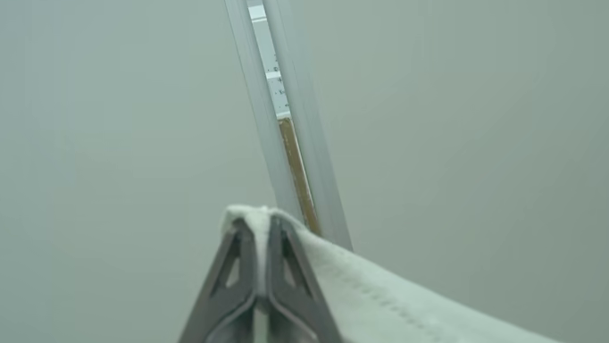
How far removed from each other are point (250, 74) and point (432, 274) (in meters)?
0.390

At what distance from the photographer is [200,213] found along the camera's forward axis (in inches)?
22.93

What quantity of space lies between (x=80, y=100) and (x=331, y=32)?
1.221 feet

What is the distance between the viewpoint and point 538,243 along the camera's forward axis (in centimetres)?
70.3

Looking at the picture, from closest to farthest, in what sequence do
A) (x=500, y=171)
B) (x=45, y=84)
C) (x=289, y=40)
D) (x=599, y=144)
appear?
1. (x=45, y=84)
2. (x=289, y=40)
3. (x=500, y=171)
4. (x=599, y=144)

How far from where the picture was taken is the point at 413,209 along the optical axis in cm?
65.9

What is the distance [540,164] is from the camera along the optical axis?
72.7cm

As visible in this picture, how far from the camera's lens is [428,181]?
0.673 m

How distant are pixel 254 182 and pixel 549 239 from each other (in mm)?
463

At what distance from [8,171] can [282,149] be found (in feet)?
1.222

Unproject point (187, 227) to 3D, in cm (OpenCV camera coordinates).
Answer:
(-15.8, 7.6, 57.5)

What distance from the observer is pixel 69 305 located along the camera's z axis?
52.0 centimetres

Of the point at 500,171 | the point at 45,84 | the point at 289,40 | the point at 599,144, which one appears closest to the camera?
the point at 45,84

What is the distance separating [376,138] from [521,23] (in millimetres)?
317

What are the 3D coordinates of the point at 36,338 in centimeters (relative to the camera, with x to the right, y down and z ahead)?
(-34.5, 21.4, 50.3)

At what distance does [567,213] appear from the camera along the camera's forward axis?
725 mm

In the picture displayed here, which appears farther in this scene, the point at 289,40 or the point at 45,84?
the point at 289,40

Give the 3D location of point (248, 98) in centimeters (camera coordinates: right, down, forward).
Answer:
(-8.0, -10.3, 62.5)

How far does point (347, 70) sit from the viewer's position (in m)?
0.669

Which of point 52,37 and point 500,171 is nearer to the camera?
point 52,37

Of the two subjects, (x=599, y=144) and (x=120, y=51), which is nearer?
(x=120, y=51)

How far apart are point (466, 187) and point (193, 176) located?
0.405 meters

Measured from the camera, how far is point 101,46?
0.583 meters
